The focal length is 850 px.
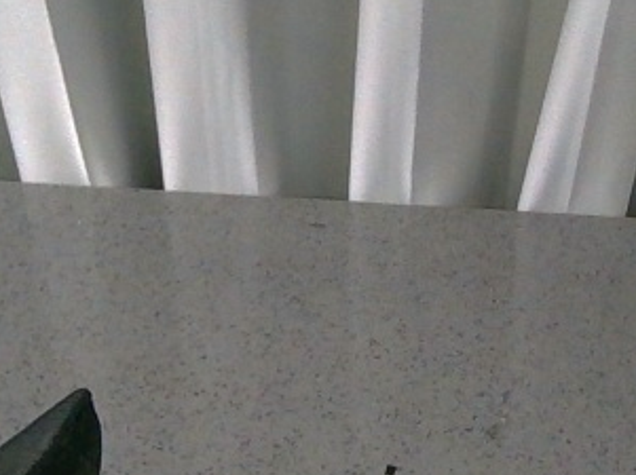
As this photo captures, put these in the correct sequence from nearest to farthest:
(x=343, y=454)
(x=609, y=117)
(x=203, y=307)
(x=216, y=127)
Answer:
(x=343, y=454) → (x=203, y=307) → (x=609, y=117) → (x=216, y=127)

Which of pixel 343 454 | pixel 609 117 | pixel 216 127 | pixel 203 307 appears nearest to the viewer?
pixel 343 454

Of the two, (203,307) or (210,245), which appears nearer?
(203,307)

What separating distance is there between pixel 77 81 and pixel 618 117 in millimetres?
405

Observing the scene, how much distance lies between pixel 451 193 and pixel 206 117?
0.204m

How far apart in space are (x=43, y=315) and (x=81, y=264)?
0.200 feet

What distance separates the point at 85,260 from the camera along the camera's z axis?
608 mm

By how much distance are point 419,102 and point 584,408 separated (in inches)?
10.02

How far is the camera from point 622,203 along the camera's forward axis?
66.0 cm

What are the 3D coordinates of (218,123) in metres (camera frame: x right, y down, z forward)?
(-0.075, -0.088, 0.655)

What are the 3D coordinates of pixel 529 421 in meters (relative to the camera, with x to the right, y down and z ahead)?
(0.118, 0.103, 0.465)

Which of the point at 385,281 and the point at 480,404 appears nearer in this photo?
the point at 480,404

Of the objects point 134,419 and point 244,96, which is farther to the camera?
point 244,96

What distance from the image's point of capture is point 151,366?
0.509 meters

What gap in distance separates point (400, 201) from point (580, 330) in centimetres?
19.4

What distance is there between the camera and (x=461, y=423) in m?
0.466

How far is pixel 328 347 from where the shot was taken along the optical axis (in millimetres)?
524

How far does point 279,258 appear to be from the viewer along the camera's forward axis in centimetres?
61.0

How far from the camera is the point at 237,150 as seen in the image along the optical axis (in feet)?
2.194

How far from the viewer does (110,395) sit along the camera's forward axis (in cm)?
48.8

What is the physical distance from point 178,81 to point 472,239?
25.0cm

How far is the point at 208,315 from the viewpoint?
0.553 meters

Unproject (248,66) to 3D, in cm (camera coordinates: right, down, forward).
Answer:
(-5.0, -12.5, 62.3)
